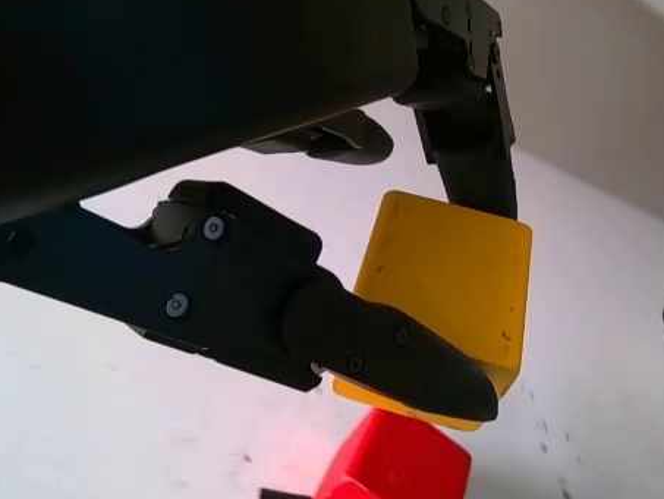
From where the picture was taken, the spot at pixel 154,454 is about 21.5 cm away.
The distance between the lens and the spot at pixel 368,432 is 20.5 cm.
The distance between the lens and the spot at pixel 8,443 is 19.8 cm.
